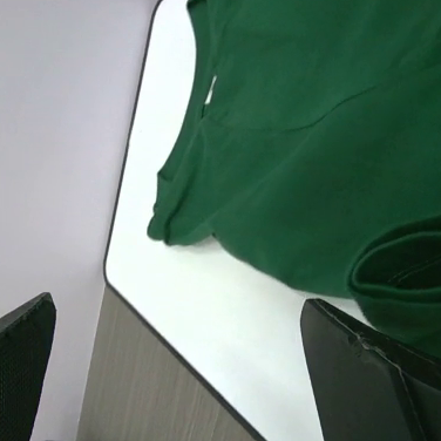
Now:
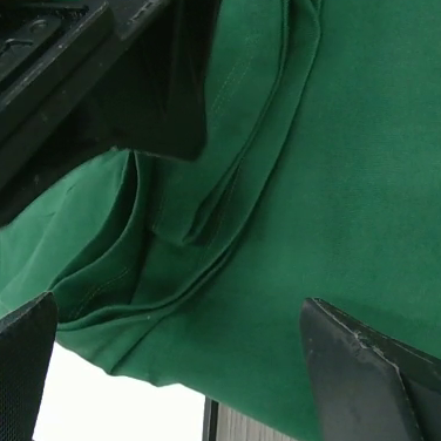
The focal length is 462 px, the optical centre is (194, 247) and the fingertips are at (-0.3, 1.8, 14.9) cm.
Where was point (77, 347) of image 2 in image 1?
[405, 327]
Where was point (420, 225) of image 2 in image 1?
out of view
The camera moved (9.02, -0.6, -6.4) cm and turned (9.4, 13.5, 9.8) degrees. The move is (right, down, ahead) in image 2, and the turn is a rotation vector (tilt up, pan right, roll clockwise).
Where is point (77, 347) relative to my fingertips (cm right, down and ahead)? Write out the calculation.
Same point in image 1: (405, 327)
Lens distortion: small
With the camera's turn undone = (405, 327) rotated by (-9.4, -13.5, -9.8) degrees = (305, 371)
Shift in x = 305 - 77 = 228 px
Pixels from centre = 305 - 194 = 111 px
Depth = (focal length · move right - pixels from centre · move ahead) / shift = (462 · 9.02 - 111 · (-6.4)) / 228 = (4167.24 - (-710.4)) / 228 = 4877.64 / 228 = 21.4 cm
Right of the camera = (x - centre x) · depth / focal length = (77 - 194) · 21.4 / 462 = -5.4 cm
Down from the camera = (y - centre y) · depth / focal length = (347 - 247) · 21.4 / 462 = 4.6 cm
From the fingertips = (right, down, depth) - fingertips = (-5.4, 4.6, 21.4) - (-0.3, 1.8, 14.9) = (-5.1, 2.8, 6.5) cm
Between the fingers? no
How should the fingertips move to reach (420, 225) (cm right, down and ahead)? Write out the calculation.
Same point in image 1: out of view, so can't triangulate
Depth ≈ 15.4 cm
Right of the camera = (x - centre x) · depth / focal length = (420 - 194) · 15.4 / 462 = 7.5 cm
Down from the camera = (y - centre y) · depth / focal length = (225 - 247) · 15.4 / 462 = -0.7 cm
From the fingertips = (right, down, depth) - fingertips = (7.5, -0.7, 15.4) - (-0.3, 1.8, 14.9) = (7.8, -2.5, 0.5) cm
Between the fingers? no
